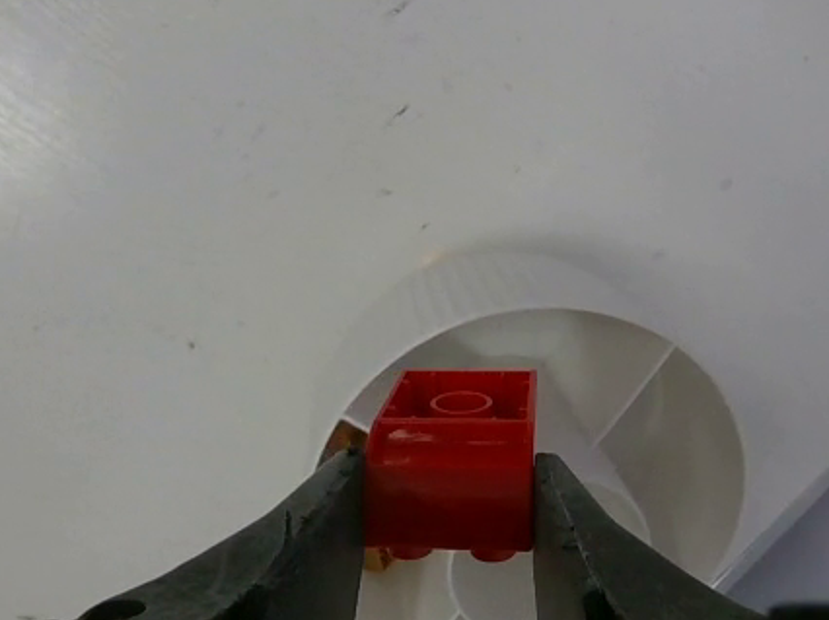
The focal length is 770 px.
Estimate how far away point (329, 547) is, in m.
0.110
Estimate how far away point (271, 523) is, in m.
0.104
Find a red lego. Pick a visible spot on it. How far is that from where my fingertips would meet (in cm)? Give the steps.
Where the fingertips would meet: pixel (447, 466), depth ≈ 14.9 cm
Red lego: pixel (448, 453), depth ≈ 13.9 cm
Forward = object depth - fingertip depth = 13.9 - 14.9 = -1.0 cm
Right of the fingertips ≈ 0.1 cm
Down from the fingertips ≈ -0.3 cm
Total distance = sqrt(forward^2 + right^2 + down^2) = sqrt((-1.0)^2 + 0.1^2 + (-0.3)^2) = 1.0 cm
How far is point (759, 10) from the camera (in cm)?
28.7
